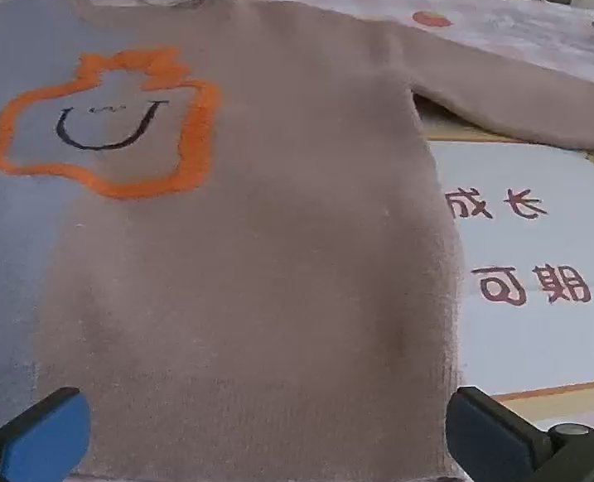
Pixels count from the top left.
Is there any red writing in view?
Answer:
Yes, there are red Chinese characters on the white surface at the right.
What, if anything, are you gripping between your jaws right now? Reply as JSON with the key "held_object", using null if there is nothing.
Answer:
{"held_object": null}
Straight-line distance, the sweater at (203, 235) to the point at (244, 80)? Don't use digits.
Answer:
Fifteen centimetres
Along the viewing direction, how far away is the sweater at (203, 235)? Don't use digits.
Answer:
Twenty-nine centimetres
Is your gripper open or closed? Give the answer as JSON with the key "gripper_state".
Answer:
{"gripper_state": "open"}
